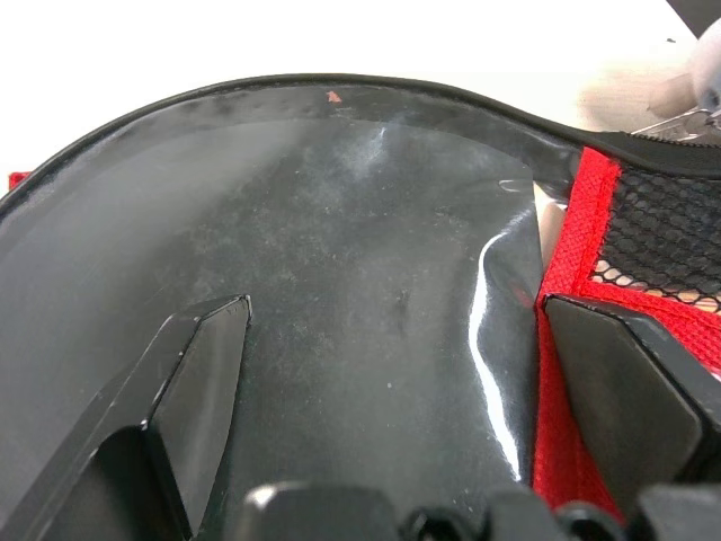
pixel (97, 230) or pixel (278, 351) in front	pixel (278, 351)
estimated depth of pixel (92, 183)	13.5 cm
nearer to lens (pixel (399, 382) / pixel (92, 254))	pixel (399, 382)
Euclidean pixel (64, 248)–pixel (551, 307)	12.8 cm
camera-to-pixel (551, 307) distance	10.2 cm
